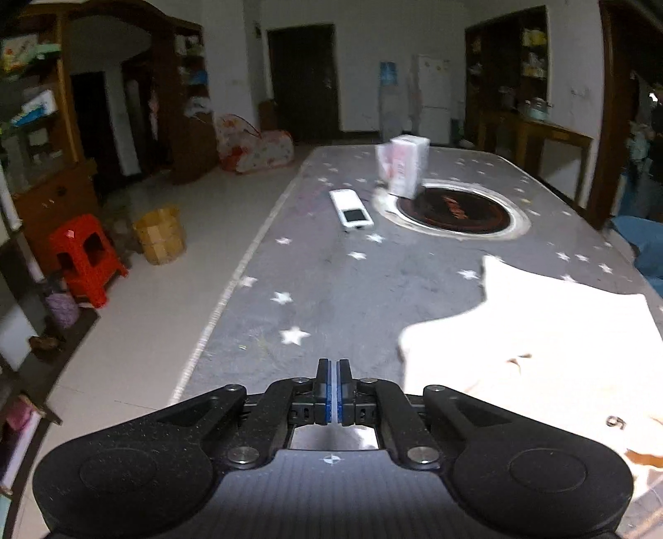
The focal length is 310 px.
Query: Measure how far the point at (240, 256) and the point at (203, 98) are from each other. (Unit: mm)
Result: Just about 2935 millimeters.
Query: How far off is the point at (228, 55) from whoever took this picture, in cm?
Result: Close to 298.2 centimeters.
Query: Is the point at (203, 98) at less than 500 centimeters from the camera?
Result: yes
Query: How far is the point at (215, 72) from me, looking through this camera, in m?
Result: Roughly 3.107 meters from the viewpoint.
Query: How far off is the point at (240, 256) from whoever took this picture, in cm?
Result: It's 176.7 centimeters away.
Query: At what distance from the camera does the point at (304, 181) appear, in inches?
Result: It's roughly 28.2 inches from the lens.
